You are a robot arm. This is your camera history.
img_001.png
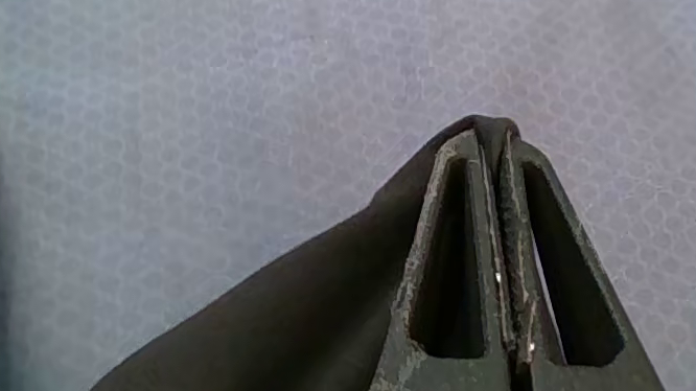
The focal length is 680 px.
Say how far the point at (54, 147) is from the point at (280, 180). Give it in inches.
3.2 inches.
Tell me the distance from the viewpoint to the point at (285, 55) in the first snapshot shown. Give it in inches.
10.3 inches.
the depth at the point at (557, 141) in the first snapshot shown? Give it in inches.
9.3 inches.
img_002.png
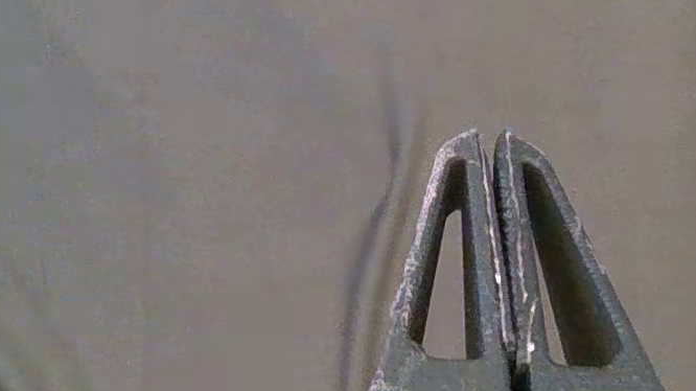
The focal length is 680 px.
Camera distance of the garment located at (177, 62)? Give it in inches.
12.3 inches.
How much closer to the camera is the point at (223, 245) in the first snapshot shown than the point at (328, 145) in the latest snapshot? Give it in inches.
1.9 inches.
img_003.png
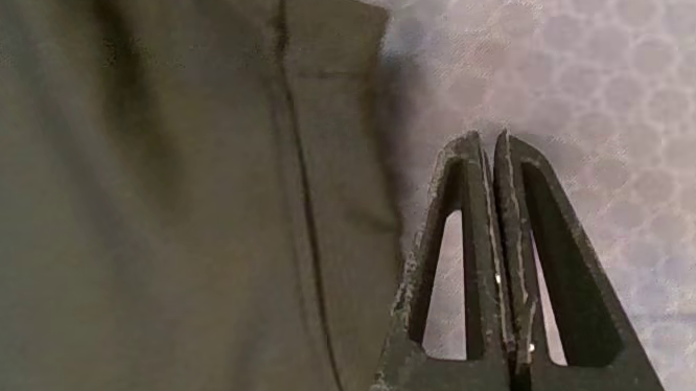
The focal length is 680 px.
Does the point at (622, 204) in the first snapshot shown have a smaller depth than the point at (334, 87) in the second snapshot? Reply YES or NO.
YES.
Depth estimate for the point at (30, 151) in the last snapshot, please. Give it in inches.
6.5 inches.
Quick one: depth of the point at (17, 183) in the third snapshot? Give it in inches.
6.6 inches.
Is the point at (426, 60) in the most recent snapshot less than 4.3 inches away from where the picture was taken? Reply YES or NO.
NO.
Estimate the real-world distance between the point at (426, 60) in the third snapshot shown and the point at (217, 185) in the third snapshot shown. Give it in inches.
2.1 inches.
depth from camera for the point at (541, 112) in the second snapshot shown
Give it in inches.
9.5 inches.
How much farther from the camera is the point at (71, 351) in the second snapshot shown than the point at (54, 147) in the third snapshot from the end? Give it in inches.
3.5 inches.
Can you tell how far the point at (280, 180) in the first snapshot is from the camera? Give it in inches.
9.4 inches.
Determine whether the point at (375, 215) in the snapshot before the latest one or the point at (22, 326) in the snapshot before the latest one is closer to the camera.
The point at (375, 215) in the snapshot before the latest one.
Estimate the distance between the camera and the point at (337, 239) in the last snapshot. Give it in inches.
5.7 inches.
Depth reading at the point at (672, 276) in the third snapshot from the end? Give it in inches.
8.3 inches.
